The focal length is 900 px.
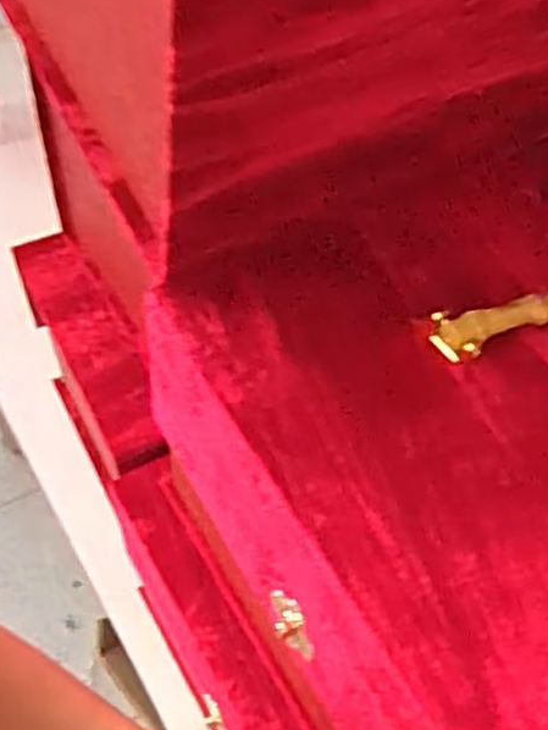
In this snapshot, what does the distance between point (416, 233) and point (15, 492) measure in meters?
1.207

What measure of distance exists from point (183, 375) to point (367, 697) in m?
0.165

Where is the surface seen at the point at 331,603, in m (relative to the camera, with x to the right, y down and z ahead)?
(0.023, 0.096, 0.351)

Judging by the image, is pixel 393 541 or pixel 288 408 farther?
pixel 288 408

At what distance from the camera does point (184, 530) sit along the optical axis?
0.537m

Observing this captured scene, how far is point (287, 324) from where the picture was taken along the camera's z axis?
41.8 cm

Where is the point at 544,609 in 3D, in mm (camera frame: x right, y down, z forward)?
(104, 94, 334)

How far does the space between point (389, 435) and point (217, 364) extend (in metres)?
0.082

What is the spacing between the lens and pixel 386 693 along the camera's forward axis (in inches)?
13.07

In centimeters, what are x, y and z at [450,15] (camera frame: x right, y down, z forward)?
(7.0, -13.6, 36.8)

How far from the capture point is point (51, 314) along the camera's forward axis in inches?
25.74

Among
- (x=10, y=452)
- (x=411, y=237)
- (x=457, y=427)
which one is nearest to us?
(x=457, y=427)

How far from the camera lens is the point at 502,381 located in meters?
0.404

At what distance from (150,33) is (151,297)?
116 millimetres

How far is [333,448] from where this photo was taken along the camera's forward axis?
0.374m

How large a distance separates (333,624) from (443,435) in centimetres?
9.4

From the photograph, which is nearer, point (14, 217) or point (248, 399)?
point (248, 399)

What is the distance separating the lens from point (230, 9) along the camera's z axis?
311 mm

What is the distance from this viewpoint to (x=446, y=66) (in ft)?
1.296

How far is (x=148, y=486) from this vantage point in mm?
557

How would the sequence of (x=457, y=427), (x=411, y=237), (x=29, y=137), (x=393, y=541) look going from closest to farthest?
(x=393, y=541) < (x=457, y=427) < (x=411, y=237) < (x=29, y=137)

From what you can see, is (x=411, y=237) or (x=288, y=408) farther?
(x=411, y=237)

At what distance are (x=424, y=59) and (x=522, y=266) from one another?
162 mm
